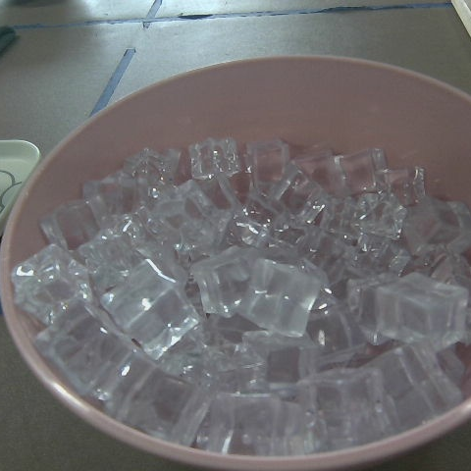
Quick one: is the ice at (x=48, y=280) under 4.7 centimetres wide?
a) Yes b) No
a) Yes
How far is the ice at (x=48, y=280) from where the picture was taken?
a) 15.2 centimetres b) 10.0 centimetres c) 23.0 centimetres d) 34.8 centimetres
a) 15.2 centimetres
